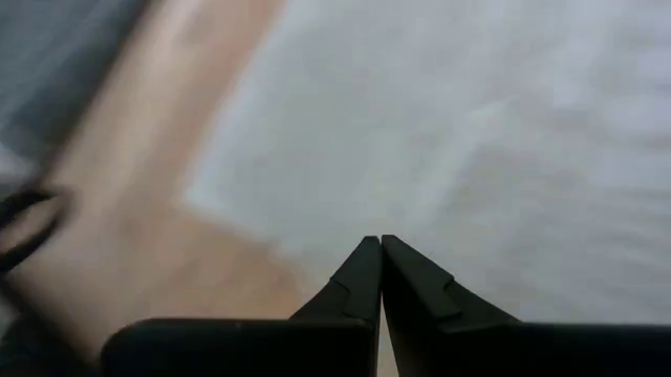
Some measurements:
A straight line from the white towel at pixel (473,136) to the spot at (337,235) would be 0.071 meters long.
Relative to the camera, the spot at (104,117) sits at a depth of 0.195 meters.
In this image, the depth of the white towel at pixel (473,136) is roughly 0.142 meters.
